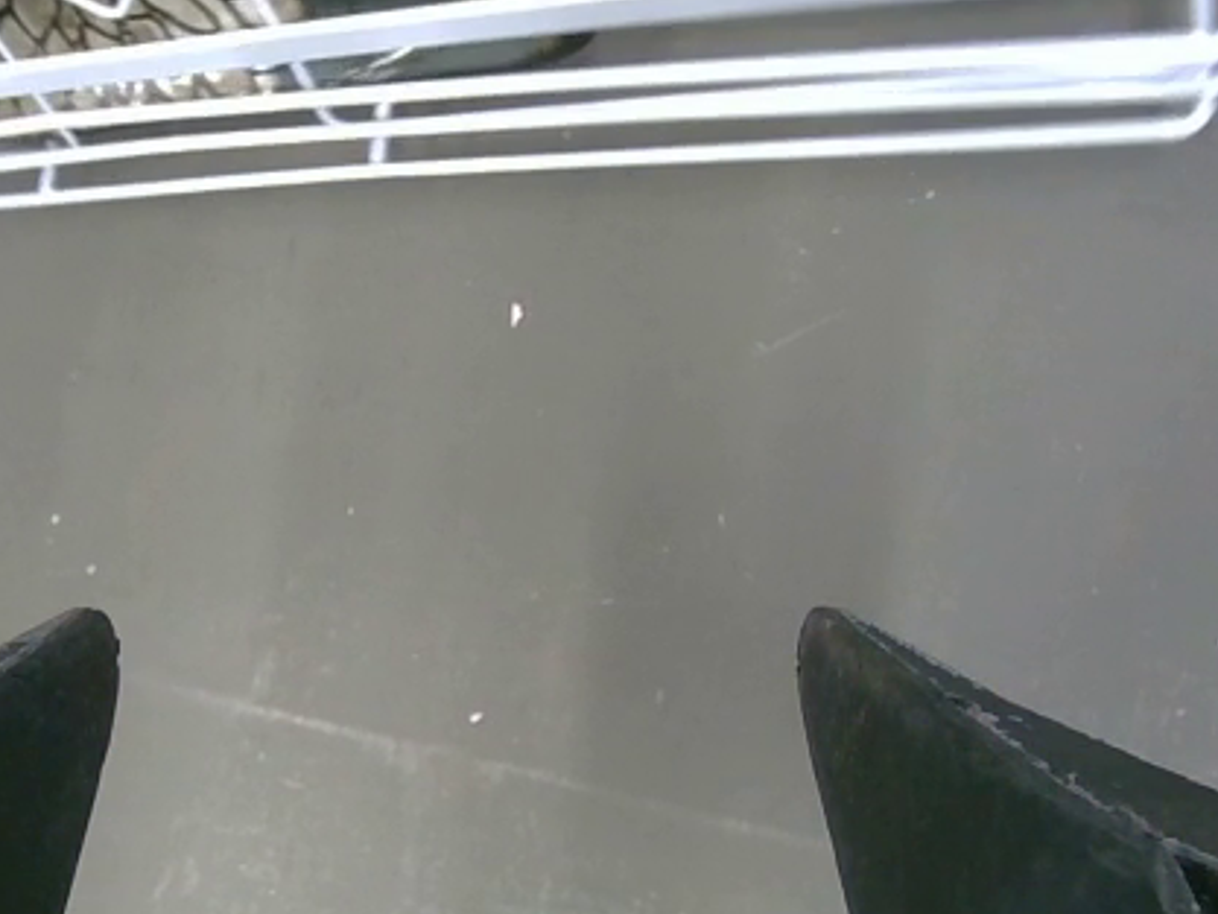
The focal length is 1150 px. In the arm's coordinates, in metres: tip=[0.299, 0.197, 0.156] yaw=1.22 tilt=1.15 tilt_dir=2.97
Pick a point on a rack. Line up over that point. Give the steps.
Rack: at (1111, 30)
Spot straight below the gripper: (669, 691)
Offset right in the image ~ 0.112 m
Offset up in the image ~ 0.151 m
Image right, in the arm's axes = (cos(yaw), sin(yaw)) = (cos(1.22), sin(1.22)) = (0.344, 0.939)
Image up, in the arm's axes = (-sin(yaw), cos(yaw)) = (-0.939, 0.344)
Move = offset right * image right + offset up * image up = 0.112 * (0.344, 0.939) + 0.151 * (-0.939, 0.344) = (-0.103, 0.157) m
Goal = tip + move = (0.299, 0.197) + (-0.103, 0.157) = (0.196, 0.354) m
Distance to move = sqrt((-0.103)**2 + 0.157**2) = 0.188 m
Lined up already (within 0.02 m)? 0.188 >= 0.02, so no
